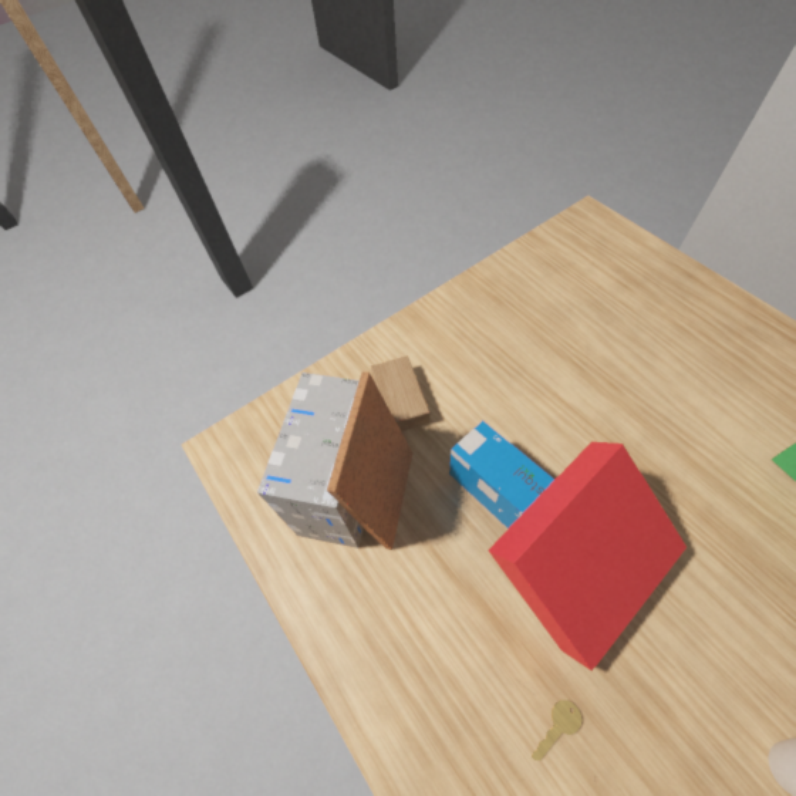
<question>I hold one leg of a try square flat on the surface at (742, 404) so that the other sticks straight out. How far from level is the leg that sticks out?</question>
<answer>Approx. 90 deg.</answer>
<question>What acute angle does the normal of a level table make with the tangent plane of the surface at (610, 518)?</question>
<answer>Approx. 52 deg.</answer>
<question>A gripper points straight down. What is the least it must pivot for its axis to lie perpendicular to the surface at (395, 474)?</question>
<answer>Approx. 78 deg.</answer>
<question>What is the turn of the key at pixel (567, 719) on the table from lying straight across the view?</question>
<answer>Approx. 41 deg.</answer>
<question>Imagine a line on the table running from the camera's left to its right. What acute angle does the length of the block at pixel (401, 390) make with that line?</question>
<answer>Approx. 73 deg.</answer>
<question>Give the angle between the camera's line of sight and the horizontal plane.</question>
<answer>Approx. 59 deg.</answer>
